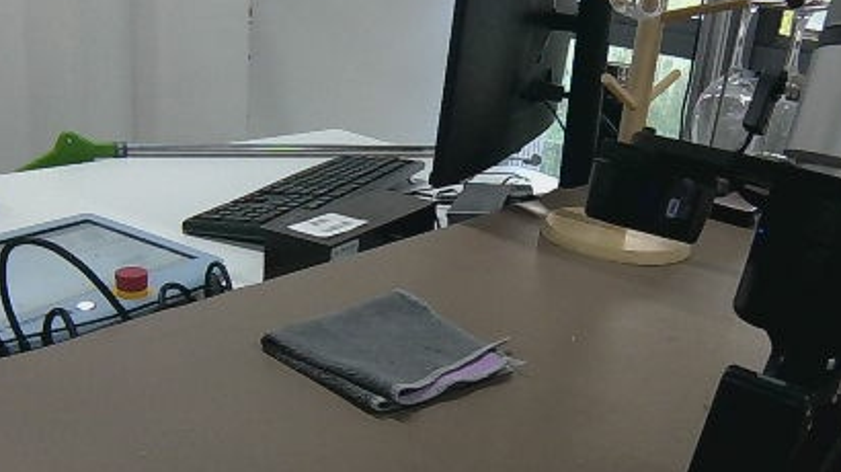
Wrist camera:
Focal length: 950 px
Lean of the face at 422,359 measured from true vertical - 88 degrees
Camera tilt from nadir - 72 degrees
